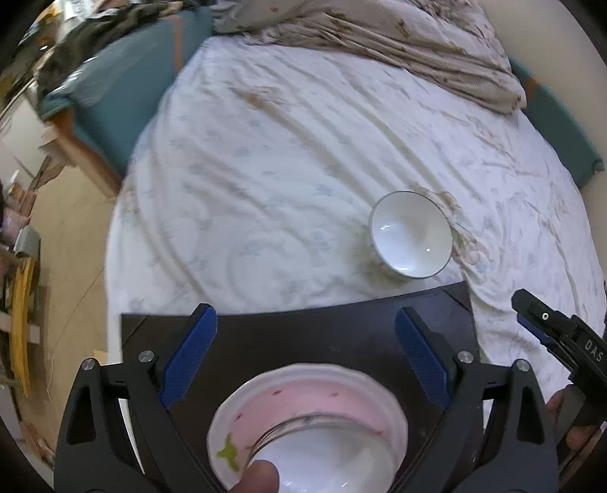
The photo places the spot at (236, 153) at a depth of 34.2 centimeters.
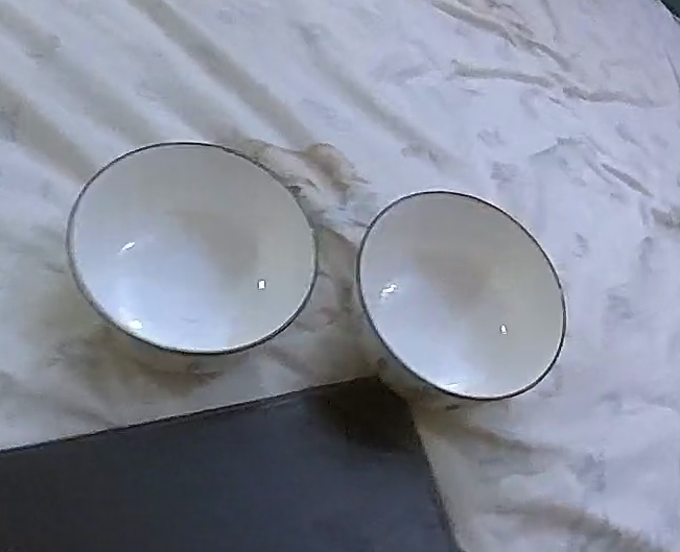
The photo places the spot at (54, 305) at a depth of 28.9 centimeters.
